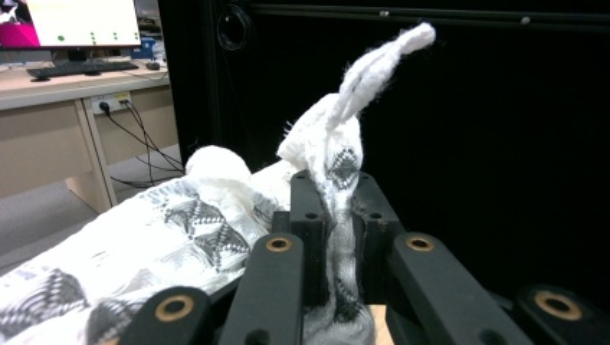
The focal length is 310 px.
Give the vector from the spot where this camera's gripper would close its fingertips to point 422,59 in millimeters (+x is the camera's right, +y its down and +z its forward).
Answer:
(343, -348, 822)

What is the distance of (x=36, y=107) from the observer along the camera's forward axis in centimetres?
123.2

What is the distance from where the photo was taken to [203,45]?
4.387 ft

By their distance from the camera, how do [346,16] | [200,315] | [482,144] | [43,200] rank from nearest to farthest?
[200,315]
[482,144]
[346,16]
[43,200]

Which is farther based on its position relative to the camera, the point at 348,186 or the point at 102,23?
the point at 102,23

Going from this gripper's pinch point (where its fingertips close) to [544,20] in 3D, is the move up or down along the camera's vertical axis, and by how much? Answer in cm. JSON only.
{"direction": "up", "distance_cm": 37.1}

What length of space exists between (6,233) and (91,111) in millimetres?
828

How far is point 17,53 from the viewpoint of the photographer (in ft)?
4.946

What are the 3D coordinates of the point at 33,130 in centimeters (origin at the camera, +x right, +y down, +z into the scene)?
(-109.6, -17.3, 125.2)

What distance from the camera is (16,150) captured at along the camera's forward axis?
123.1 centimetres

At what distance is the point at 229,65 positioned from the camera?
54.87 inches

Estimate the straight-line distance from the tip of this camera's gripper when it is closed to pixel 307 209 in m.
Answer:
0.032

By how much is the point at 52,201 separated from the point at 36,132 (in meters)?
0.768

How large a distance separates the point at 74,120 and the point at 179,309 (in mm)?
1647

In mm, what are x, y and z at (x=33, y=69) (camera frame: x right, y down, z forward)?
(-1224, -466, 1399)

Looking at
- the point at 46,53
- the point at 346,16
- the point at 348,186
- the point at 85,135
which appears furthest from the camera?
the point at 46,53

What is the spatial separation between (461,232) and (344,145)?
1.083 m

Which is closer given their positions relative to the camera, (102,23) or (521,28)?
(521,28)

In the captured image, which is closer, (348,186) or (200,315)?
(200,315)

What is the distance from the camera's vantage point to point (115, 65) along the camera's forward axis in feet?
5.215

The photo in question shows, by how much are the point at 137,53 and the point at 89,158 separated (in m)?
0.700

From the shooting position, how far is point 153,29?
4195 millimetres

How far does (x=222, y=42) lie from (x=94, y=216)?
1.217 metres

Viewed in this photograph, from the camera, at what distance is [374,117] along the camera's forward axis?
3.549 ft

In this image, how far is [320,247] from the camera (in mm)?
79

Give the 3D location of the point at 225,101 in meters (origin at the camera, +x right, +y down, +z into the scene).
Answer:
(-0.363, -0.326, 1.420)

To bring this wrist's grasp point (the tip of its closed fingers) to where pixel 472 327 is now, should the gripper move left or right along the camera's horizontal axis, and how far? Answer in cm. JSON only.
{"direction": "right", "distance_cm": 1.6}
